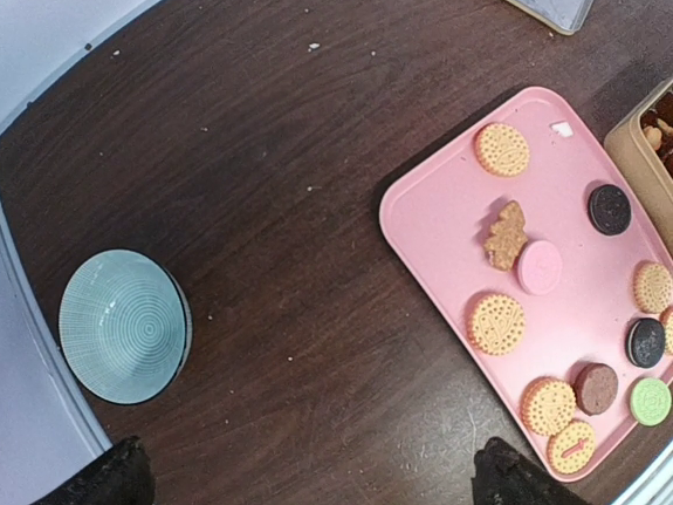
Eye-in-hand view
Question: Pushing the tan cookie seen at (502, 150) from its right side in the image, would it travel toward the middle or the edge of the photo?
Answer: The middle

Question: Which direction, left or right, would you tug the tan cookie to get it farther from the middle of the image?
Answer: Right

